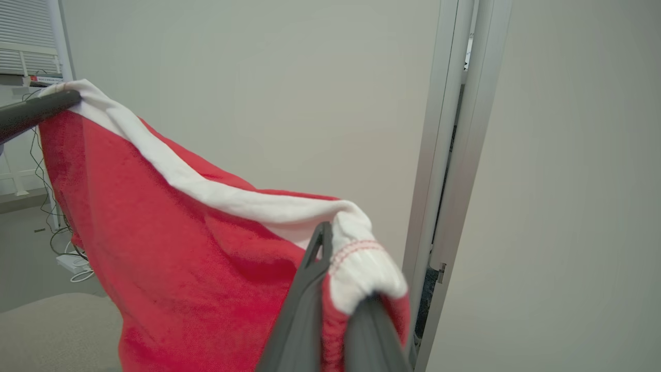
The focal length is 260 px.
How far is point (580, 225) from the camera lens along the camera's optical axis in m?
0.27

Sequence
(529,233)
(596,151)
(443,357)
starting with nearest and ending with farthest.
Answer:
(596,151) → (529,233) → (443,357)

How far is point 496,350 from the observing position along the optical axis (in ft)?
1.14

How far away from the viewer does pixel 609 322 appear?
10.71 inches

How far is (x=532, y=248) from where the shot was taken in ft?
0.98

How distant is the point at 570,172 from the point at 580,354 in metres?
0.22

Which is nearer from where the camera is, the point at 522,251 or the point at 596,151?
the point at 596,151

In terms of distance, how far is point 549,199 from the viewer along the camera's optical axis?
28.9cm

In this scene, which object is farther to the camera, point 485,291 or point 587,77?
point 485,291

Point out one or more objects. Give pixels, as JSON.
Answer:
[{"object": "red garment", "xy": [181, 248]}, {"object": "power strip", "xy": [69, 262]}]

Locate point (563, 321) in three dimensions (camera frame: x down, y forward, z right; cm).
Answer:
(14.1, 29.7, 28.7)

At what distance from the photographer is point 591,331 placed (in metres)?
0.28

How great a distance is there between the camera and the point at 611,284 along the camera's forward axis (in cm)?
26.5

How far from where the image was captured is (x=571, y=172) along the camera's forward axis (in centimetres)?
27.1

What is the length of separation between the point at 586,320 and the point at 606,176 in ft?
0.56

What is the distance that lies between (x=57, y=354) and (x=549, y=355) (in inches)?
26.69

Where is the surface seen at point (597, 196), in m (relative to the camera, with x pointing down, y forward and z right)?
(-0.011, 0.259, 0.286)

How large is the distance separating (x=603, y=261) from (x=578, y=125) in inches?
6.03
